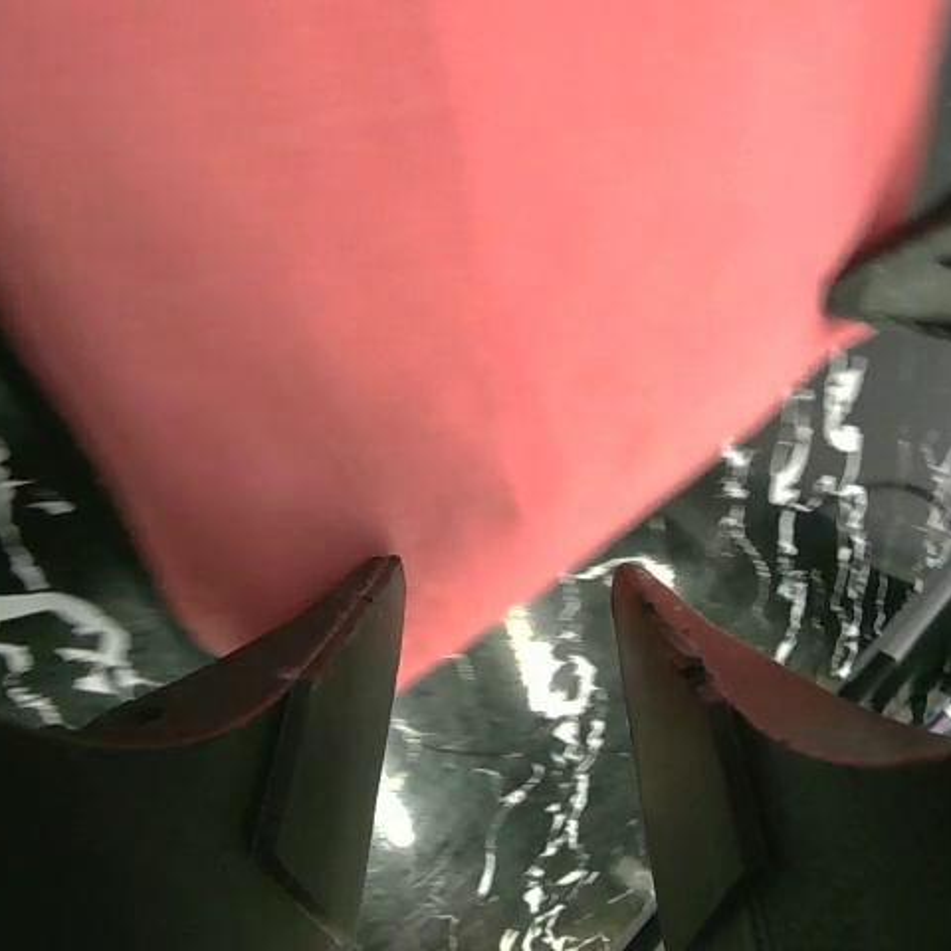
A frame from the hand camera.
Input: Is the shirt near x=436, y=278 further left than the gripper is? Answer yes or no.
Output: Yes.
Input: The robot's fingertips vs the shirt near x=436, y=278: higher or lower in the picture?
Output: Lower.
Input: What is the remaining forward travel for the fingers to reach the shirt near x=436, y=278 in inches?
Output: Approximately 1.4 inches.
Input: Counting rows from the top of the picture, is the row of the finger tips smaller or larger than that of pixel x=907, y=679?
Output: Smaller.
